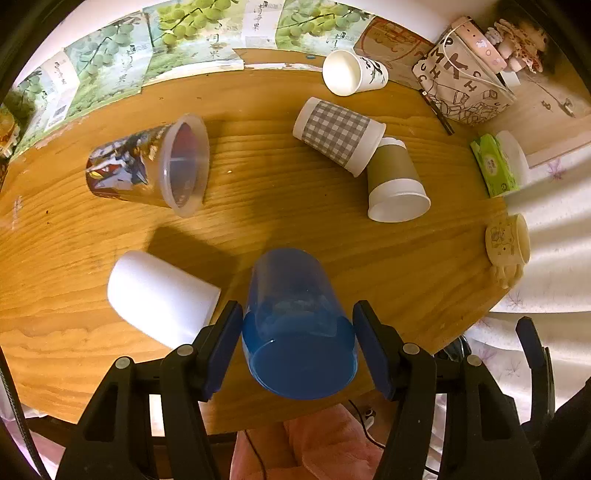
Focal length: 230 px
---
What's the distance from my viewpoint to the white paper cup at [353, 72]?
I'd estimate 22.7 centimeters.
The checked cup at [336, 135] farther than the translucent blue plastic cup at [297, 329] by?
About 10.6 centimeters.
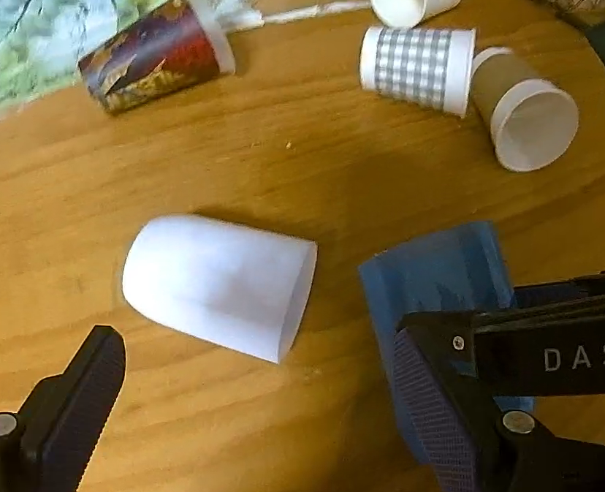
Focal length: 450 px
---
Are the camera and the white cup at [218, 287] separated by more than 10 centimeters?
Yep.
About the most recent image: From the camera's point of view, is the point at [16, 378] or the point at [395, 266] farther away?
The point at [16, 378] is farther.
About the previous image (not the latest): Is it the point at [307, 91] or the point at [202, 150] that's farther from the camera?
I'd go with the point at [307, 91].
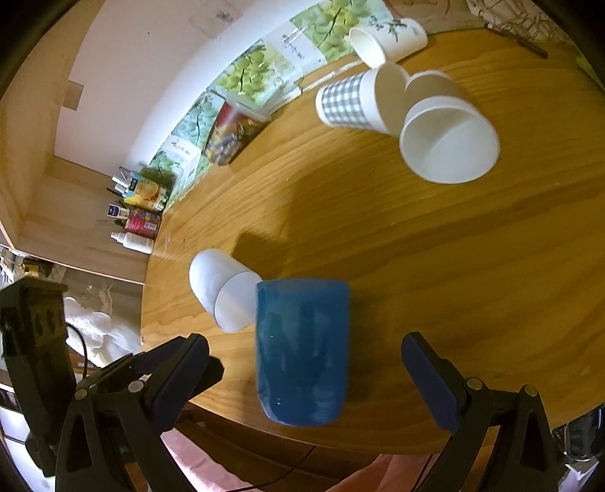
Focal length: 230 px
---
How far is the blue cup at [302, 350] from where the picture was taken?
The camera is 14.1 centimeters from the blue cup at [302, 350].
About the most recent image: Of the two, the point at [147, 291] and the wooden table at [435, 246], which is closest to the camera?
Closer: the wooden table at [435, 246]
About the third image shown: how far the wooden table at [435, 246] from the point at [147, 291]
They're about 62.8 centimeters apart.
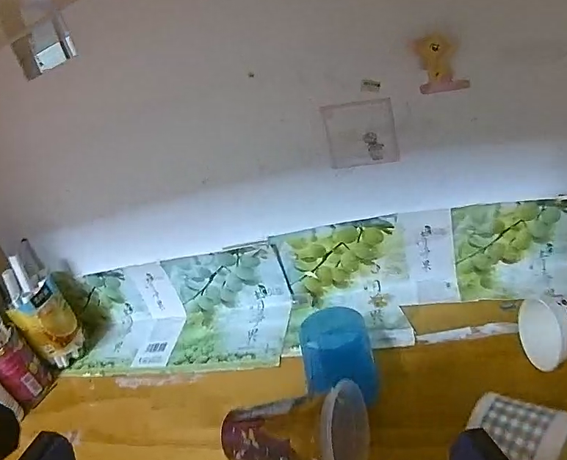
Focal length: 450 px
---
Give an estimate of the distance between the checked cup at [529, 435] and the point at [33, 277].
About 60.6 centimeters, straight-line.
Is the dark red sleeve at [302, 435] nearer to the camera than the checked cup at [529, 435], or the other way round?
Should be the checked cup.
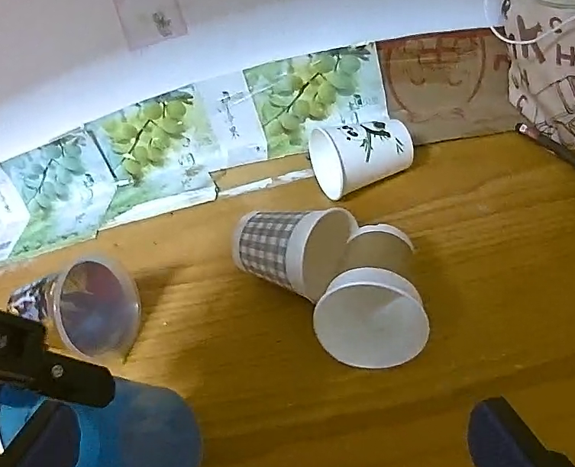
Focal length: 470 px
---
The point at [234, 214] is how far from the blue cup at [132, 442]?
It comes to 31.1 centimeters.
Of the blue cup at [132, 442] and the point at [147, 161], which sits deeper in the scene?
The farther one is the point at [147, 161].
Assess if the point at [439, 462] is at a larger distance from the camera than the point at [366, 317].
Nope.
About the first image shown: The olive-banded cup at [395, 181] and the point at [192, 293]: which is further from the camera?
It's the olive-banded cup at [395, 181].
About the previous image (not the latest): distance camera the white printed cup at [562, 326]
Its depth is about 34.3 centimeters.
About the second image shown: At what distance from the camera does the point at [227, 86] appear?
I'd say 35.9 centimeters.
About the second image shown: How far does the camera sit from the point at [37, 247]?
27.6 centimeters, roughly.
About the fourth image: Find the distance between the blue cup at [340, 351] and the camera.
40.9 centimeters.
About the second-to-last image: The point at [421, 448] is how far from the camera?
That's 34.8 centimeters.
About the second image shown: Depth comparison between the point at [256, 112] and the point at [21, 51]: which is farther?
The point at [21, 51] is the more distant one.
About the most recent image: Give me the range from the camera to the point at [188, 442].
Depth: 22.0 centimeters.
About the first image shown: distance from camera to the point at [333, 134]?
I'd estimate 20.0 centimeters.
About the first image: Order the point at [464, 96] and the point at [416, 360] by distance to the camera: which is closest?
The point at [416, 360] is nearer.
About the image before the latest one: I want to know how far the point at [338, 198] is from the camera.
The camera is 49.4 centimeters from the point at [338, 198].
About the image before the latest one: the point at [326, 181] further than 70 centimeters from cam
Nope.
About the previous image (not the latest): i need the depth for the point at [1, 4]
40.2 centimeters from the camera.
